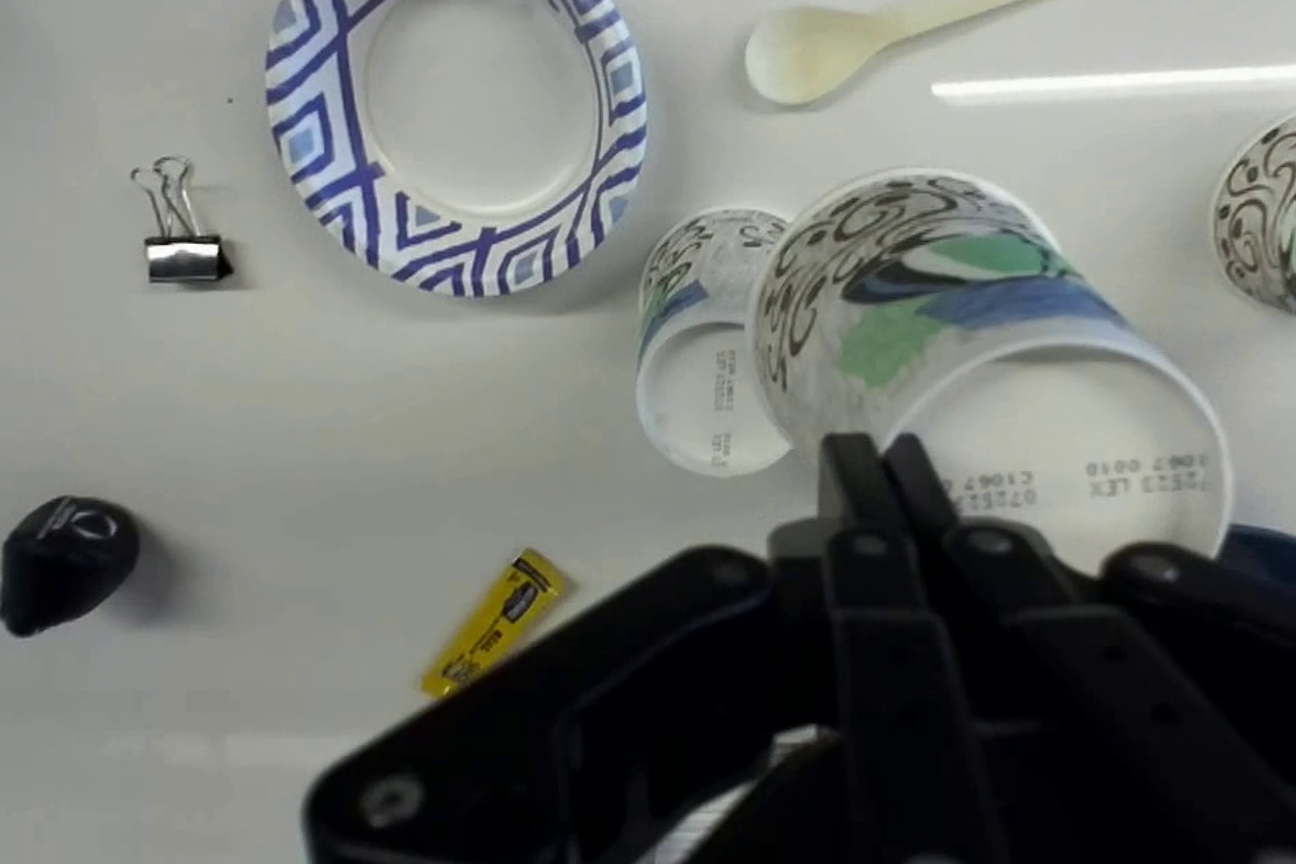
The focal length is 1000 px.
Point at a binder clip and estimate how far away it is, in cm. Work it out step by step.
Position in the image: (188, 260)
Edge pixels: (151, 167), (194, 282)
Span in pixels = √((194 - 151)² + (282 - 167)²) = 123 px
True span ≈ 5.5 cm
Depth = focal length × true span / span in pixels = 1000 × 5.5 / 123 = 44.7 cm
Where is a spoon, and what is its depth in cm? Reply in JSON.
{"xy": [827, 52], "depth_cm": 40.0}
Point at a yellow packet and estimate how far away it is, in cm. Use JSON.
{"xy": [494, 626], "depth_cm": 52.0}
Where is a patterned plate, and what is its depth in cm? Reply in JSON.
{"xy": [315, 85], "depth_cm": 40.5}
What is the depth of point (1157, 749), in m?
0.08
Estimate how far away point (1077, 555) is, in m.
0.18
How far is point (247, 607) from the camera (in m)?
0.54
